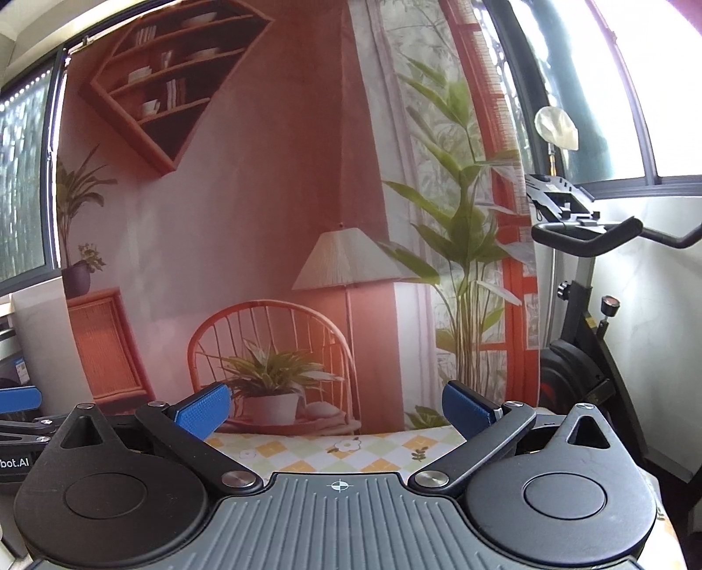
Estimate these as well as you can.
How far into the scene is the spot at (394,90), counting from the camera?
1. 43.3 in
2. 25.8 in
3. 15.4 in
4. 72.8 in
2
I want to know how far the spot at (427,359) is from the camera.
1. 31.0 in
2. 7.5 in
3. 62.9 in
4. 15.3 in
1
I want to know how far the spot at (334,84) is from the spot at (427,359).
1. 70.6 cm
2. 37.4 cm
1
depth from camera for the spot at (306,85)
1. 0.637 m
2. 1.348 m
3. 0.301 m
1
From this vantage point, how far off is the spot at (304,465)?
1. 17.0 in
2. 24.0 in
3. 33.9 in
2
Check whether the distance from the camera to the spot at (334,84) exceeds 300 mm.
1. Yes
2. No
1
